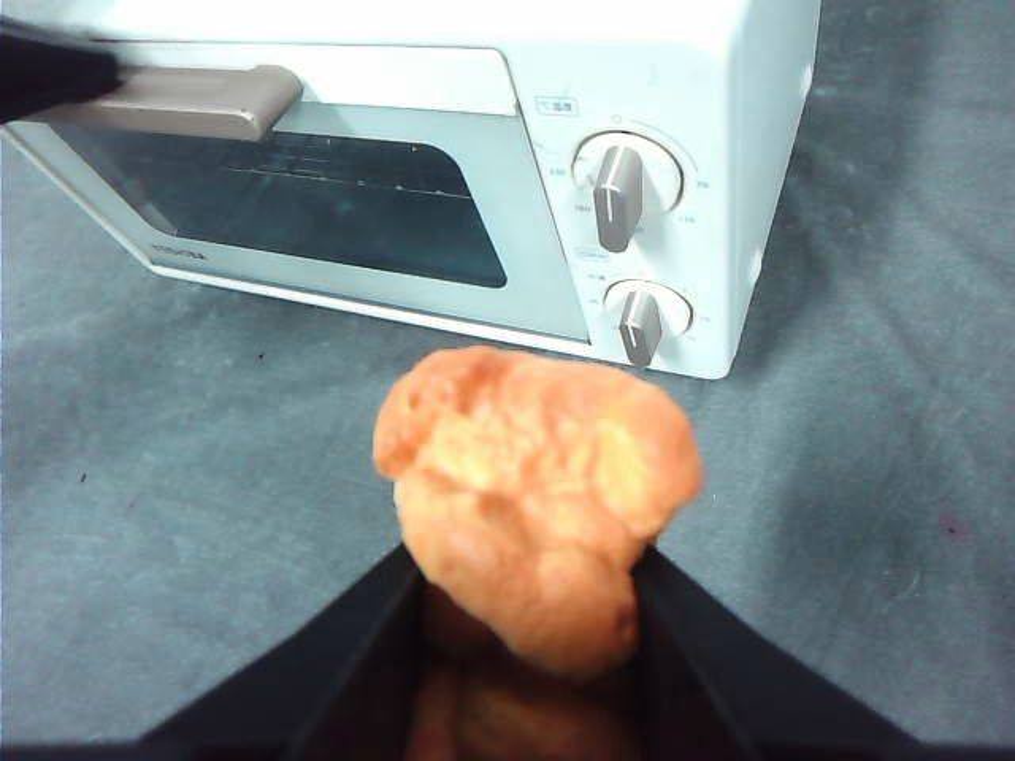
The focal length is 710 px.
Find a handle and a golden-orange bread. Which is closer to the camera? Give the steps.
Handle: pixel (170, 102), depth ≈ 25.0 cm
Golden-orange bread: pixel (536, 468), depth ≈ 9.9 cm
Compare the depths: 9.9 < 25.0
Closer to the camera: golden-orange bread
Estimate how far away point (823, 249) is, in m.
0.380
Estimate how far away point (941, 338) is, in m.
0.340
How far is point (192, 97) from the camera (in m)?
0.248
